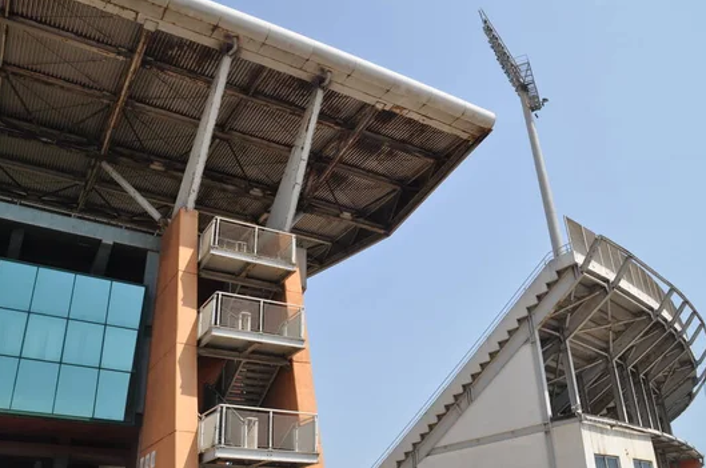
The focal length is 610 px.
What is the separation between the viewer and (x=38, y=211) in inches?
953

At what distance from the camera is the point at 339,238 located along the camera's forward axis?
1375 inches

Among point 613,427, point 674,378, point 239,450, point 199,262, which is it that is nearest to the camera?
point 239,450

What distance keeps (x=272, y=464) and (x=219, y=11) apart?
15488 millimetres

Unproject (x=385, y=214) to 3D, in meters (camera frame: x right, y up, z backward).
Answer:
(1.71, 1.07, -32.68)

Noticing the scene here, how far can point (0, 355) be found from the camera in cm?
2141

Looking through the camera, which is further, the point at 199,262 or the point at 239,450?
the point at 199,262

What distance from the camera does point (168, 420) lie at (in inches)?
743

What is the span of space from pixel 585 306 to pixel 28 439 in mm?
25086

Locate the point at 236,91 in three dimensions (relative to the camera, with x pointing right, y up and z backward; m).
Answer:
(-4.72, 5.81, -24.77)

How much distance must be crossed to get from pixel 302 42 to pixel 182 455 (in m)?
14.9

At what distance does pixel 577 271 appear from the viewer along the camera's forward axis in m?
26.8

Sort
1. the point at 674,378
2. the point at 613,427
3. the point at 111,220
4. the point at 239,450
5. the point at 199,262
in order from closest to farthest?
the point at 239,450 → the point at 199,262 → the point at 613,427 → the point at 111,220 → the point at 674,378

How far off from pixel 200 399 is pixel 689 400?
47.3 metres

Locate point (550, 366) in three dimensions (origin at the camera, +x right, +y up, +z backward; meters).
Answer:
(11.03, -7.38, -34.33)

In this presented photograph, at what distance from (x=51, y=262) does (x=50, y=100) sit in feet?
22.8

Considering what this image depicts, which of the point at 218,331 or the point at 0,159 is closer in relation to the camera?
the point at 218,331

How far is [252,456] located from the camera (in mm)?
17780

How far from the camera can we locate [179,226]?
872 inches

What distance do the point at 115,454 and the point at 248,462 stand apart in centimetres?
1054

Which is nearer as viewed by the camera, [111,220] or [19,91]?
[19,91]

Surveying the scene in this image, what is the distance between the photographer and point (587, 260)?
26.5 meters

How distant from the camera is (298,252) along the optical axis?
2914cm
